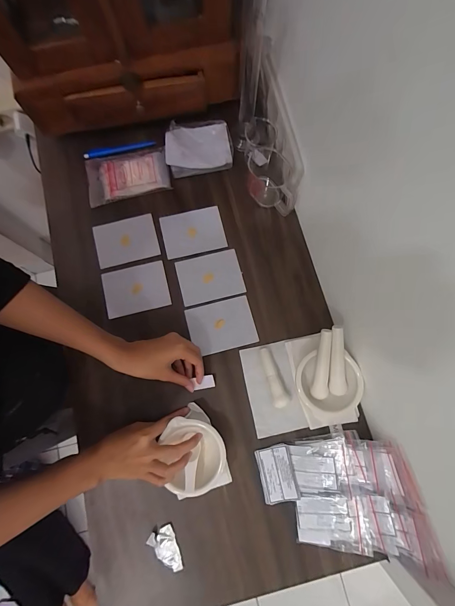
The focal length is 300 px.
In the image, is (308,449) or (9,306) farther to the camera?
(308,449)

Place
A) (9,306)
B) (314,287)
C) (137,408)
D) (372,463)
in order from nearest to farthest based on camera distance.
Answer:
(9,306)
(372,463)
(137,408)
(314,287)

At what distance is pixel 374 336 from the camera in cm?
50.0

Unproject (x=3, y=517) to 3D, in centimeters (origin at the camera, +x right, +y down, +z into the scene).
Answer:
(-25.1, 23.9, 33.8)

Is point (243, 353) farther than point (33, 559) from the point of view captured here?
No

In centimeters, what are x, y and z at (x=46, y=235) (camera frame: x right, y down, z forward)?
(-74.6, -27.9, 125.2)

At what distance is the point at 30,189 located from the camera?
981 millimetres

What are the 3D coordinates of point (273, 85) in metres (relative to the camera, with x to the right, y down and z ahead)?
(0.077, -0.363, 0.505)

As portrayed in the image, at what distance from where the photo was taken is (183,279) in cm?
54.1

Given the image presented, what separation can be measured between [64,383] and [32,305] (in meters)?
0.15

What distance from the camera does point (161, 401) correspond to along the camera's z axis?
49.1 cm

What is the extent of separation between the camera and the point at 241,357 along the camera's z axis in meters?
0.51

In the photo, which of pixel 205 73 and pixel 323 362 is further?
pixel 205 73

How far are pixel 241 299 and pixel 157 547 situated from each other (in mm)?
394

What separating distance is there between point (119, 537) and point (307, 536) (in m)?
0.27

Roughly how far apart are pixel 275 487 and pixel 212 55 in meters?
0.71

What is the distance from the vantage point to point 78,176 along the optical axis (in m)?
0.60

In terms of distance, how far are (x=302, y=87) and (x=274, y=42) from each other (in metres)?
0.10

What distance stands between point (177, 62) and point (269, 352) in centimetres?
50.9

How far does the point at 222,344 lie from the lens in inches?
20.14

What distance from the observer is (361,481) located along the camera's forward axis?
1.394 ft

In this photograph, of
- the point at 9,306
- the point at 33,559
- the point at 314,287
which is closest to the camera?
the point at 9,306

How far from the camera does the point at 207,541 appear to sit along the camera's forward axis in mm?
444
